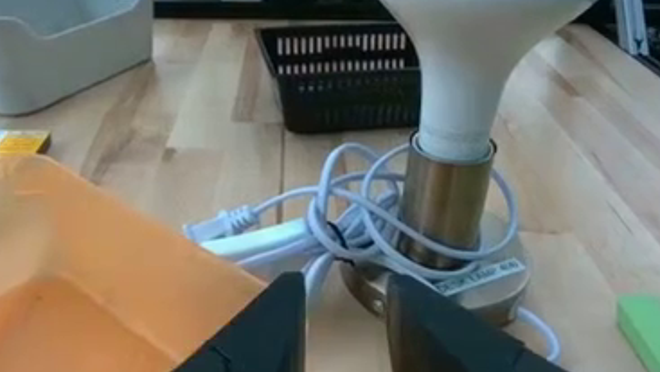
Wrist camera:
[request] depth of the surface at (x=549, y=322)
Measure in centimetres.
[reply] 31.7 centimetres
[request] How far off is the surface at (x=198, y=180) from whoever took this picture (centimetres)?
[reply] 41.0 centimetres
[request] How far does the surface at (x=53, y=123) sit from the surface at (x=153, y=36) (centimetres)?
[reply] 20.8 centimetres
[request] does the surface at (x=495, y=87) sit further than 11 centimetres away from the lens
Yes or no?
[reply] yes
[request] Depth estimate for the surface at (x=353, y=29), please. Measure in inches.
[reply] 21.4 inches
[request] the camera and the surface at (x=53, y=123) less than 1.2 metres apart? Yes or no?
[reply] yes
